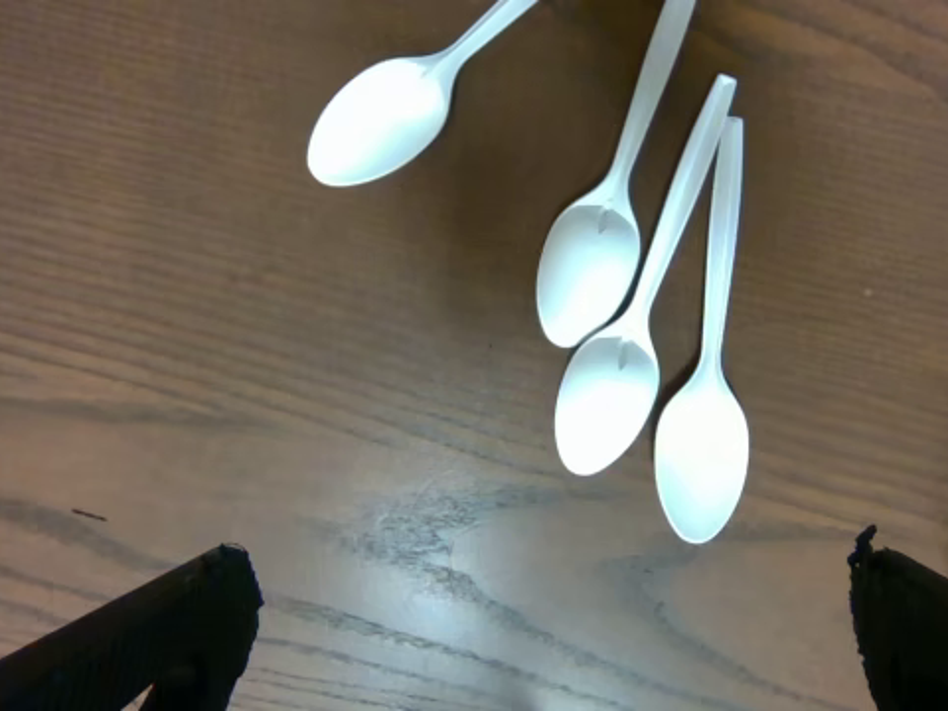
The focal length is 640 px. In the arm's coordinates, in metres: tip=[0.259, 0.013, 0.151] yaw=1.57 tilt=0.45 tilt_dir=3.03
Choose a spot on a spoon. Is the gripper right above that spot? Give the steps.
Spoon: at (382, 117)
Going straight down, the gripper lands at: (522, 435)
Offset right in the picture ≈ -0.054 m
Offset up in the picture ≈ 0.122 m
Picture right, in the arm's axes = (cos(yaw), sin(yaw)) = (cos(1.57), sin(1.57)) = (0.001, 1.000)
Picture up, in the arm's axes = (-sin(yaw), cos(yaw)) = (-1.000, 0.001)
Move = offset right · picture right + offset up · picture up = -0.054 · (0.001, 1.000) + 0.122 · (-1.000, 0.001) = (-0.122, -0.054) m
Goal = tip + move = (0.259, 0.013) + (-0.122, -0.054) = (0.137, -0.041) m
Length of the move = √((-0.122)² + (-0.054)²) = 0.133 m
Lined up (within 0.02 m)? 0.133 ≥ 0.02, so no
